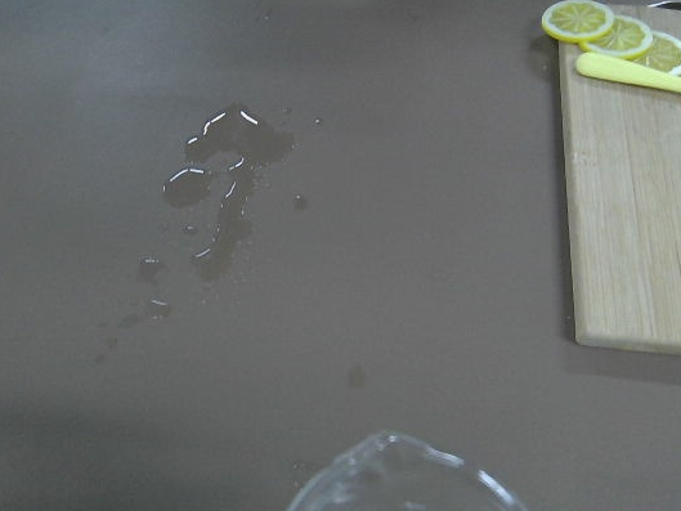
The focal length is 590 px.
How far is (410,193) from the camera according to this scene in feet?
1.474

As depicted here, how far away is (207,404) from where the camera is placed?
0.369 metres

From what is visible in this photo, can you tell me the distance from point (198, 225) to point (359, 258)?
124mm

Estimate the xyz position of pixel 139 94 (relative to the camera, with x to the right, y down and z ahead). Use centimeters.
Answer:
(-17.5, -14.0, 52.5)

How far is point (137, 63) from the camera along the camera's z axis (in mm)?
548

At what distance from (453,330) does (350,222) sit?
11.2cm

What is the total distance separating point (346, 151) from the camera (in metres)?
0.476

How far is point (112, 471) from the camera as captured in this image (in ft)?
1.149

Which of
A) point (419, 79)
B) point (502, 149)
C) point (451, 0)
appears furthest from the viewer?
point (451, 0)

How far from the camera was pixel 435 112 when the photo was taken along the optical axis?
49.3 centimetres

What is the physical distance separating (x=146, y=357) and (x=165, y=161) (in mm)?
169

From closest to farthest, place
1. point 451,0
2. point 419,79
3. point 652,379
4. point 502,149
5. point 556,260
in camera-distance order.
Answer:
point 652,379 → point 556,260 → point 502,149 → point 419,79 → point 451,0

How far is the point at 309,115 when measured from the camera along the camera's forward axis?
1.641ft

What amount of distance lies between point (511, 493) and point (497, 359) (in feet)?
0.265

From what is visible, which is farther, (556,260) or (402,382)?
(556,260)

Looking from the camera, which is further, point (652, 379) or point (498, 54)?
point (498, 54)

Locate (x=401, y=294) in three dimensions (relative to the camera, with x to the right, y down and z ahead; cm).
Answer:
(4.1, 2.6, 40.3)

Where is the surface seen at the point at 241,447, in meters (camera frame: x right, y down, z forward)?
(-0.059, 0.115, 0.353)

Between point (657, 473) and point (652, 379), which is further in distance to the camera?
point (652, 379)

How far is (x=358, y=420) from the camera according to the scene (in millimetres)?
358

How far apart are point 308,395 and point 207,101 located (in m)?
0.281

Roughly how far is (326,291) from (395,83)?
211 millimetres

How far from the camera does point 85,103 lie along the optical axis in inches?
20.58
